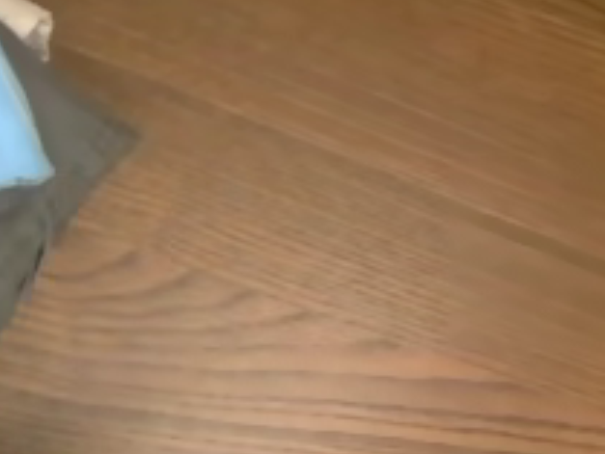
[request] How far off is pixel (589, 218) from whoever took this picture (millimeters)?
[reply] Close to 573 millimeters.
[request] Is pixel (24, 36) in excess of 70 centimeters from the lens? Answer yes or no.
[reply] No
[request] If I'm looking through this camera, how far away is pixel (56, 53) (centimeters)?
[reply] Close to 50 centimeters.
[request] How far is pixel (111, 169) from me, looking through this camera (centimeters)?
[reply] Its depth is about 50 centimeters.
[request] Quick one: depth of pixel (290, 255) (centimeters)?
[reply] Estimated at 51 centimeters.
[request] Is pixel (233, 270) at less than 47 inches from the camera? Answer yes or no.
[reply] Yes
